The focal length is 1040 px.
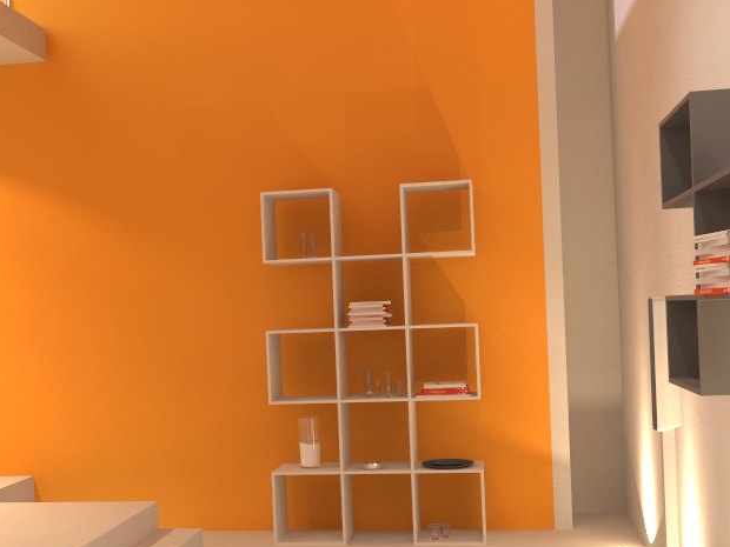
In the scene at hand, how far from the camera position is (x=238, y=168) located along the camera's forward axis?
632cm

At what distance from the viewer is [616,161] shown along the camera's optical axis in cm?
627

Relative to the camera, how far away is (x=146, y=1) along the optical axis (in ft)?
21.1

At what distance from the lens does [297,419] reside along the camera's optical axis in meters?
6.23

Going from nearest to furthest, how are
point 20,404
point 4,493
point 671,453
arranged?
point 671,453 < point 4,493 < point 20,404

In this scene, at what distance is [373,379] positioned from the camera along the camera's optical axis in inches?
244

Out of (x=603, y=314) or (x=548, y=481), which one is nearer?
(x=548, y=481)

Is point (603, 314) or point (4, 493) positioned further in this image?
point (603, 314)

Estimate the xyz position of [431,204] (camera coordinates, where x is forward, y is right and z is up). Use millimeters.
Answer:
(6182, 387, 405)

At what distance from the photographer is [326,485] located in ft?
20.4

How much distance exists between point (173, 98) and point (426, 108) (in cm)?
154

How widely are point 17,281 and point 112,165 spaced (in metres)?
0.96

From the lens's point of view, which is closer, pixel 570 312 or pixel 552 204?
pixel 552 204

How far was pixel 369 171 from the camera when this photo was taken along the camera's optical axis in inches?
245

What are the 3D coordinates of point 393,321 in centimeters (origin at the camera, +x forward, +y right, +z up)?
(619, 17, -29)

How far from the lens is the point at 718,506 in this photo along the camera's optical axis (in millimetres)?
3783

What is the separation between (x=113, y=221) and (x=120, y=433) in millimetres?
1314

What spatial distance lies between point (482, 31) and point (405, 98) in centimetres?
58

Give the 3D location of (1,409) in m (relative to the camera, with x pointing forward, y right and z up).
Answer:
(6.45, -2.30, -0.86)

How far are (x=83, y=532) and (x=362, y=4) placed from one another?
342 cm

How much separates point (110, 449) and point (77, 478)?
0.28 m

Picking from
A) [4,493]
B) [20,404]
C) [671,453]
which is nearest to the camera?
[671,453]

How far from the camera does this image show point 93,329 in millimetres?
6393
